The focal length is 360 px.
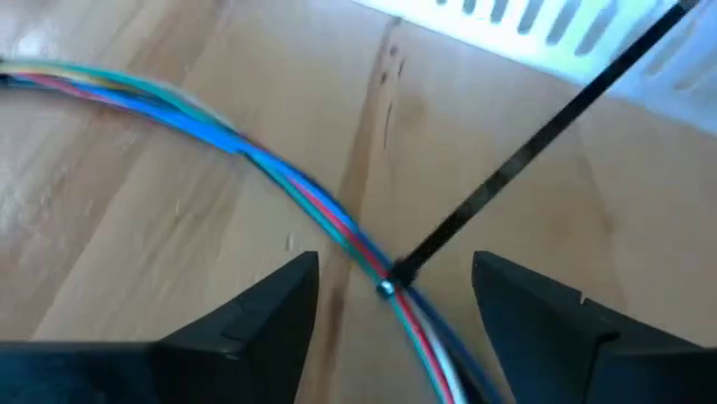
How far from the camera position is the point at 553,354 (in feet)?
0.224

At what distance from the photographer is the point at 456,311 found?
0.114 metres

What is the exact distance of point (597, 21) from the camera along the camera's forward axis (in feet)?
0.501

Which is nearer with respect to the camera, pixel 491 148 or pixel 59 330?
pixel 59 330

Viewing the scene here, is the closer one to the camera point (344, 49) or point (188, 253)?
point (188, 253)

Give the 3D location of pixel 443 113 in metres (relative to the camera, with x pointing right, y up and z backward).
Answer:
(0.036, 0.040, -0.160)

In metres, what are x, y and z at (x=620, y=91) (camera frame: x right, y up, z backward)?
(0.121, 0.053, -0.168)

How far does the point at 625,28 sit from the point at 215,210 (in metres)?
0.179

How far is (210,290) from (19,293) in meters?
0.057

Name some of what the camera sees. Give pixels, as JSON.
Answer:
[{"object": "zip tie", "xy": [527, 152]}, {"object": "cables", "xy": [213, 128]}]

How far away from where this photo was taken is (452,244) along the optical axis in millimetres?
126

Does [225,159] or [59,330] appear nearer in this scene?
[59,330]

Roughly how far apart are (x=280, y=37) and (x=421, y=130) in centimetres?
9.0

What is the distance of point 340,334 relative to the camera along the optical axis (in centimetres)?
10.9

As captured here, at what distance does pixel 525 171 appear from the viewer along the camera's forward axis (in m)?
0.145

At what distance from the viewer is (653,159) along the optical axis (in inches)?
5.96

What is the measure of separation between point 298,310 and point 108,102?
13.2cm

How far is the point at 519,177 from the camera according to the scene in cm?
14.3
